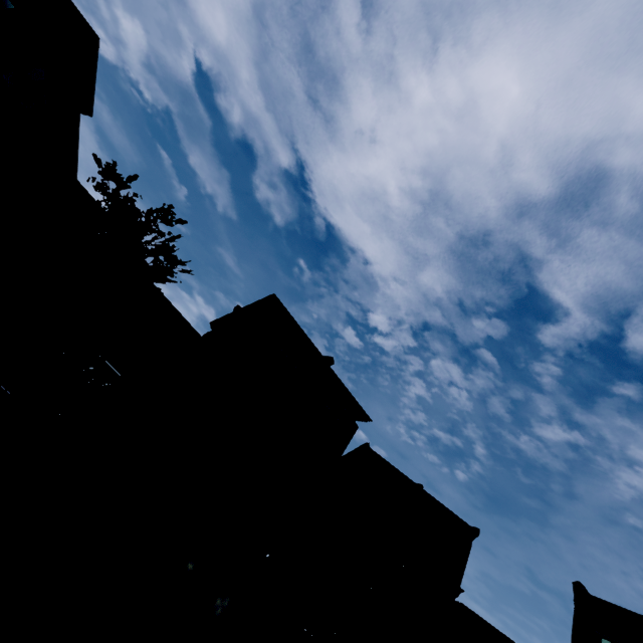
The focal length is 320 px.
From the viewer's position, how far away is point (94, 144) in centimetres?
7294

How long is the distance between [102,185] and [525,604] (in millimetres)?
116798

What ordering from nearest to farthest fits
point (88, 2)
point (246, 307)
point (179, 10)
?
1. point (246, 307)
2. point (88, 2)
3. point (179, 10)

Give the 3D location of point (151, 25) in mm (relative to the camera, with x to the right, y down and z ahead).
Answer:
(-38535, -66953, 72750)

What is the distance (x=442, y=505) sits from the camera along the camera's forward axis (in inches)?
963

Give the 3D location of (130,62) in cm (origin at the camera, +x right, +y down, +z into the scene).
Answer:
(-4338, -5864, 7288)

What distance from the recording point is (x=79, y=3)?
6625cm

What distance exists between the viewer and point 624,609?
20562mm

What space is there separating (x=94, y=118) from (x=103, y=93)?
5.77 m

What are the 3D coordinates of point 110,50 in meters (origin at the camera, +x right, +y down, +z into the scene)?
(-46.54, -59.58, 70.75)

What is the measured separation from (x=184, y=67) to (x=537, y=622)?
159 m

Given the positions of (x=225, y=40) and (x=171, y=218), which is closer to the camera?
(x=171, y=218)

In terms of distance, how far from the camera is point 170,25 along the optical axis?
7412 centimetres

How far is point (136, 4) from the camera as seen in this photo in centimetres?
7038

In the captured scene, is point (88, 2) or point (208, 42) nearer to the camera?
point (88, 2)

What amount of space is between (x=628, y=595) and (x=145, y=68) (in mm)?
169224

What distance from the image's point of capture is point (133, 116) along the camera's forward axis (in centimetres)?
7550

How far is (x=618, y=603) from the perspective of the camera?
253 ft

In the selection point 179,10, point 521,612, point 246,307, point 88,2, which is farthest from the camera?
point 521,612

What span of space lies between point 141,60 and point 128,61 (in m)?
2.81

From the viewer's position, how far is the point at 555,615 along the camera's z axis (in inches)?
3068

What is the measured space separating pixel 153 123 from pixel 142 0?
23658 millimetres
